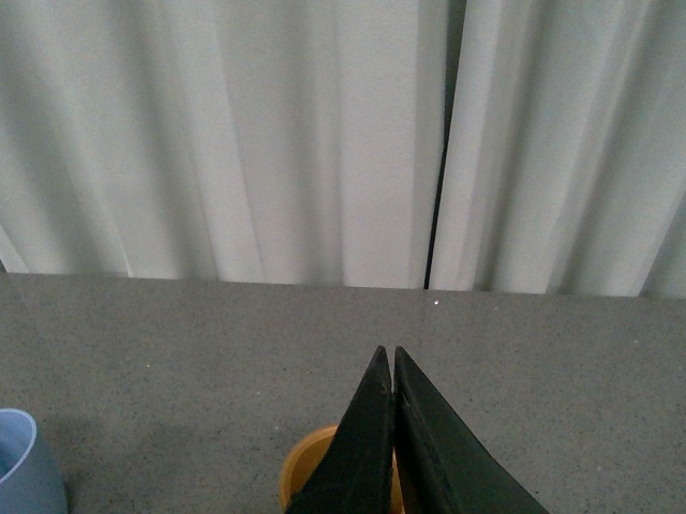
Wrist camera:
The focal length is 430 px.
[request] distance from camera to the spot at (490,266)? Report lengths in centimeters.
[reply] Approx. 65.0 cm.
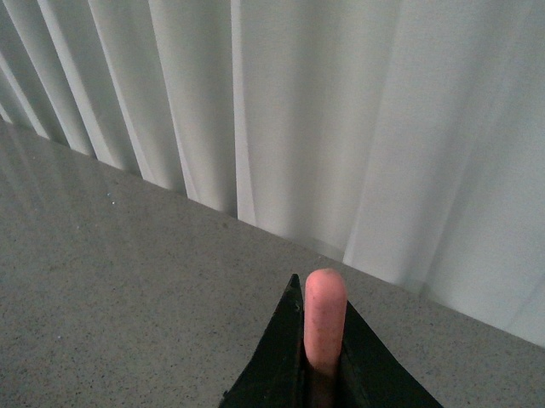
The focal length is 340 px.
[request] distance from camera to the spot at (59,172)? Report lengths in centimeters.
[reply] Approx. 73.9 cm.
